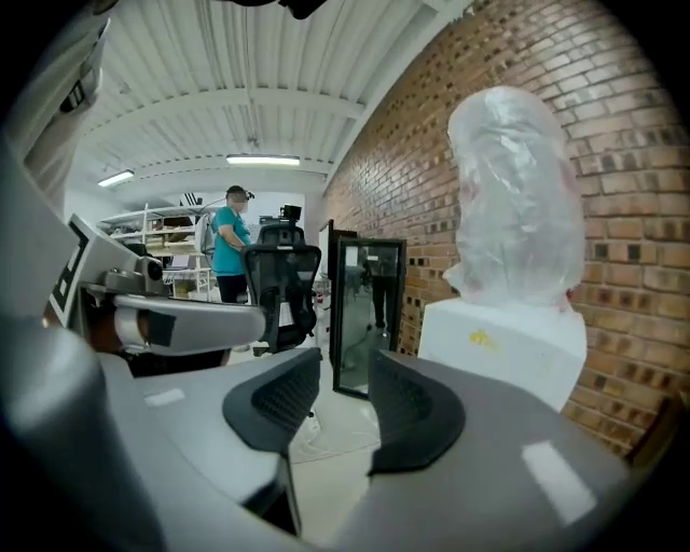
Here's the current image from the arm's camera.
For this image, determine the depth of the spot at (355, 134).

I'd estimate 63.4 inches.

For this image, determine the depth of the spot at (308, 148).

I'd estimate 92.7 inches.

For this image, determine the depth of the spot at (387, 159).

I'd estimate 42.6 inches.

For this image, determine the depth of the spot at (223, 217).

I'd estimate 45.1 inches.

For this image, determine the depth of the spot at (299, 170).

I'd estimate 114.5 inches.

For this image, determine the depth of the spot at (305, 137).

I'd estimate 82.0 inches.

